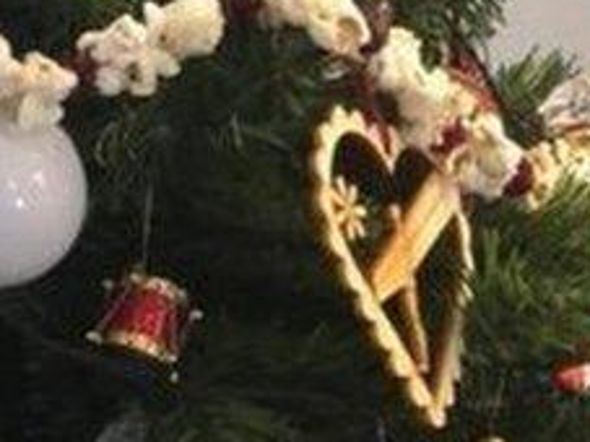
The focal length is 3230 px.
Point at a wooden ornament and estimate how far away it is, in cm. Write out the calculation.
Position in the image: (396, 253)
Edges: (349, 110), (445, 422)
Size in the image = √((445 − 349)² + (422 − 110)²) = 326 px
Actual size ≈ 11.1 cm
Distance = focal length × actual size ÷ size in the image = 3230 × 11.1 ÷ 326 = 110.0 cm
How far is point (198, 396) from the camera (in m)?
1.093
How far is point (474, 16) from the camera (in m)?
1.174
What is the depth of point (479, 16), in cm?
117.5
